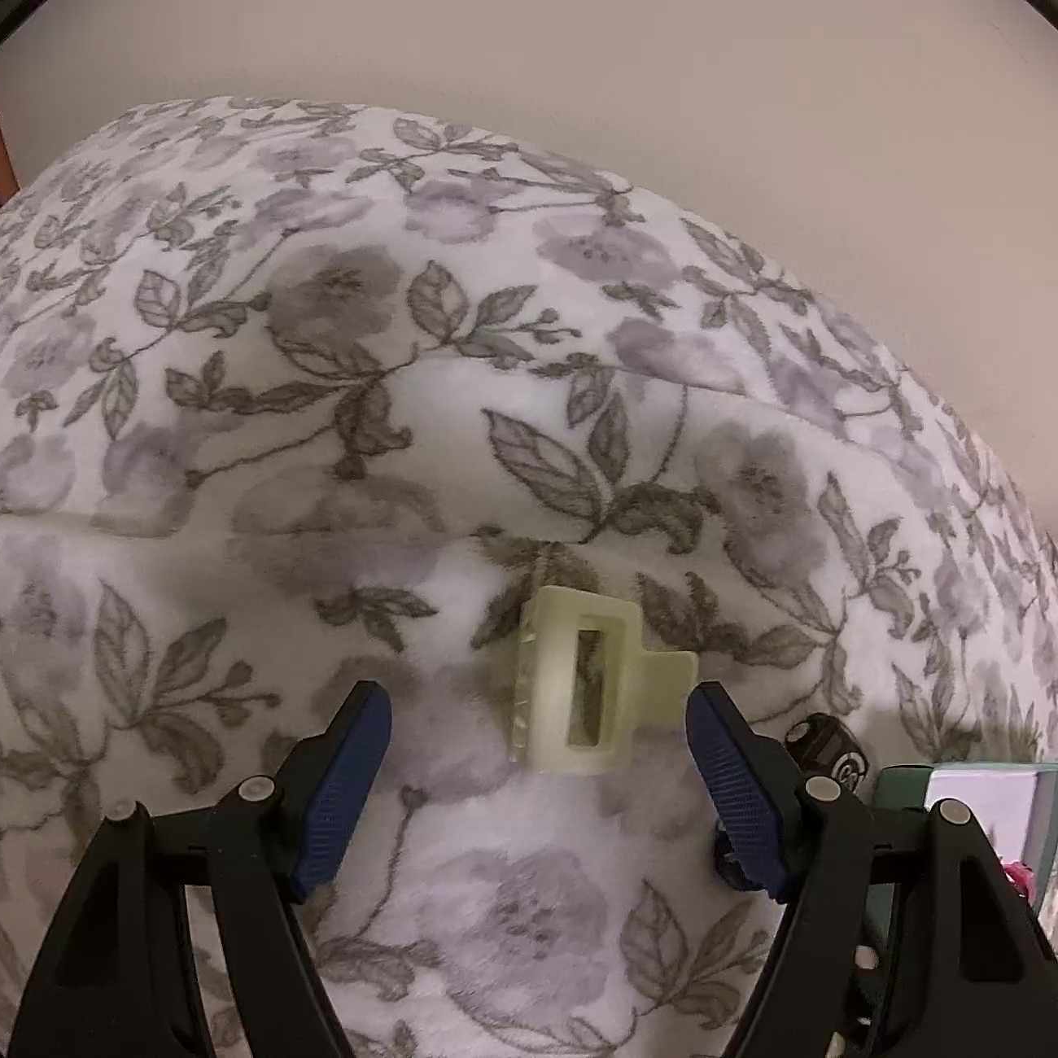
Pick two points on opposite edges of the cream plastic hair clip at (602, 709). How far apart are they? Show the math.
True size ~ 4.9 cm
Edges: (597, 773), (613, 598)
Apparent size = sqrt((613 - 597)**2 + (773 - 598)**2) = 176 px
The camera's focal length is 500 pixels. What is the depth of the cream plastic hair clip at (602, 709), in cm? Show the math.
Depth = focal length * true size / apparent size = 500 * 4.9 / 176 = 13.9 cm
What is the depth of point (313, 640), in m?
0.141
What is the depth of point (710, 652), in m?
0.164
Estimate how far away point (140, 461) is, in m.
0.144
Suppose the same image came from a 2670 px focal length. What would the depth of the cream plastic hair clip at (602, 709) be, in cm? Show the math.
Depth = focal length * true size / apparent size = 2670 * 4.9 / 176 = 74.3 cm
